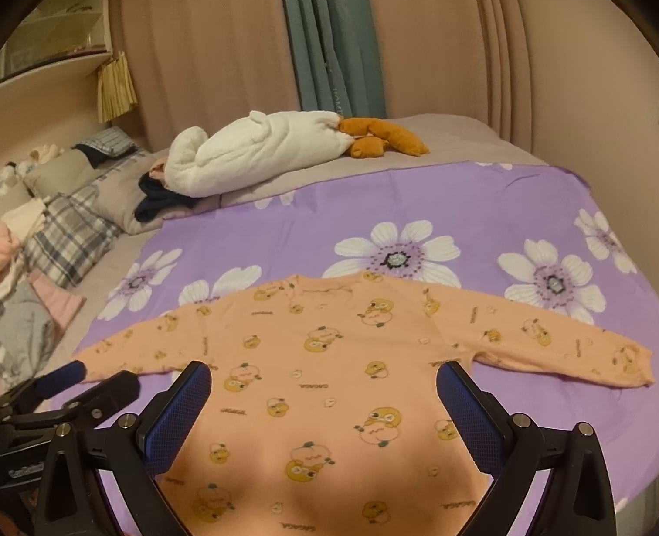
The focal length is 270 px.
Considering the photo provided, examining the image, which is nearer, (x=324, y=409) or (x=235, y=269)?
(x=324, y=409)

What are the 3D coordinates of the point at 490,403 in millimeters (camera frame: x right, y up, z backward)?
(56, -46, -73)

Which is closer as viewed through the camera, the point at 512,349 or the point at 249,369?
the point at 512,349

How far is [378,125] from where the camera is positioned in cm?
73.9

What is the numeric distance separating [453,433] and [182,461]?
0.29 meters

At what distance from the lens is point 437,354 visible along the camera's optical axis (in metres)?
0.28

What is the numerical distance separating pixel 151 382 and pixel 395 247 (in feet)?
1.52

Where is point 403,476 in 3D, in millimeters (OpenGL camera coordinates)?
(70, -191, -186)

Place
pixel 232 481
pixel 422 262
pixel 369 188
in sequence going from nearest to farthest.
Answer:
pixel 232 481 → pixel 422 262 → pixel 369 188

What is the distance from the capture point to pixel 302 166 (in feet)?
2.31

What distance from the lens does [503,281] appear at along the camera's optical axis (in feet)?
1.19

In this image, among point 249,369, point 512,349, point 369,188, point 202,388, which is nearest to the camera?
point 202,388

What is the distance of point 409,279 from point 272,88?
1.26m

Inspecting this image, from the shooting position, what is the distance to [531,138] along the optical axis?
1.08 m

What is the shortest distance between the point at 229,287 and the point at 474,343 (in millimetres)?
398

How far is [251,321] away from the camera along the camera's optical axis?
1.245ft

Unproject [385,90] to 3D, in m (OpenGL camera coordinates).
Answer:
(0.279, 0.896, -1.126)

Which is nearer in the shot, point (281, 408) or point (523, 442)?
point (523, 442)

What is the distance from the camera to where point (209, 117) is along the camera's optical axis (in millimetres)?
1238

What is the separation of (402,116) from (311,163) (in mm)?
780

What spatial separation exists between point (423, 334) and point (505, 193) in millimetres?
445

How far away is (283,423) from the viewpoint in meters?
0.25

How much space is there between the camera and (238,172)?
631 millimetres
